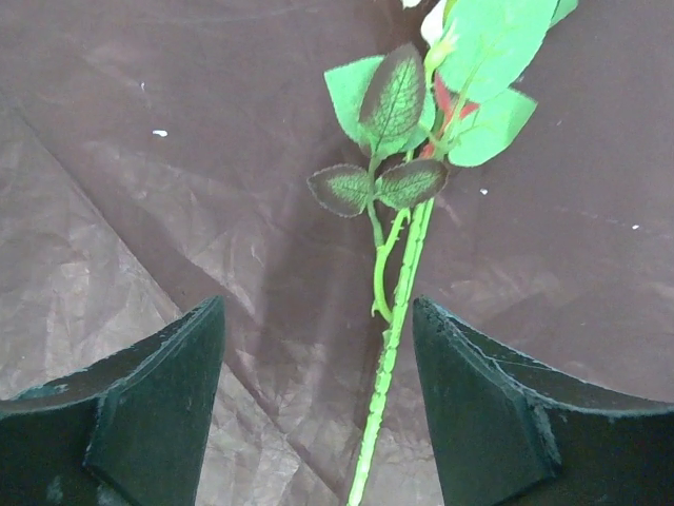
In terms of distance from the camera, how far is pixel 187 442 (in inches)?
4.18

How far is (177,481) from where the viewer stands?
9.8 centimetres

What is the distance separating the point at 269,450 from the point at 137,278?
0.295ft

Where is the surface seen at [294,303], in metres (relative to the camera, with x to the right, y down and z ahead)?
(-0.018, 0.021, 0.189)

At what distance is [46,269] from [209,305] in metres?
0.09

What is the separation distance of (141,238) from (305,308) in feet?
0.24

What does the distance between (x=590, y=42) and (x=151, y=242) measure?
20.5 centimetres

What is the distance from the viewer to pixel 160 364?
0.09 meters

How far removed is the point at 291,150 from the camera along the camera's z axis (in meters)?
0.19

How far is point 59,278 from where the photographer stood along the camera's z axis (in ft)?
0.58

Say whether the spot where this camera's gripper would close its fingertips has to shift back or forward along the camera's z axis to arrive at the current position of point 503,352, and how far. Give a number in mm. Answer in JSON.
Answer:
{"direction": "back", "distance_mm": 51}

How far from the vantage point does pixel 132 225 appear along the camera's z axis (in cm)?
18.1

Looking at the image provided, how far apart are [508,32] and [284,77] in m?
0.09

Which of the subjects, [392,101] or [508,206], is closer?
[392,101]

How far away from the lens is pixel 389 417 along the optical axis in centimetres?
19.4

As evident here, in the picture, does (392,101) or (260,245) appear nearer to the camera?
(392,101)

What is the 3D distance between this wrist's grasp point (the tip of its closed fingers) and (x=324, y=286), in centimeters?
4.2

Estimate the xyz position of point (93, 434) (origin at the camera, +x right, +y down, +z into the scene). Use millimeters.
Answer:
(-35, 26, 63)

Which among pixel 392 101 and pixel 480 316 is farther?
pixel 480 316

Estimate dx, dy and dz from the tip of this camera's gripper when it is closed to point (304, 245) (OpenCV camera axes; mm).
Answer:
(-7, -21, 40)

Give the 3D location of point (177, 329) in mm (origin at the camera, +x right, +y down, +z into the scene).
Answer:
(-39, 19, 110)

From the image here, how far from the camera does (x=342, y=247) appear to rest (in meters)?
0.19

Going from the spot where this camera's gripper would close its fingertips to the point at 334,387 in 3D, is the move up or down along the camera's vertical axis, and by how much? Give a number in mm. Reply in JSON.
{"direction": "down", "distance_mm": 39}

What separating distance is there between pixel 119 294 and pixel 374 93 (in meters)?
0.13

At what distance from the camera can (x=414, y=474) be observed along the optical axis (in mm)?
196
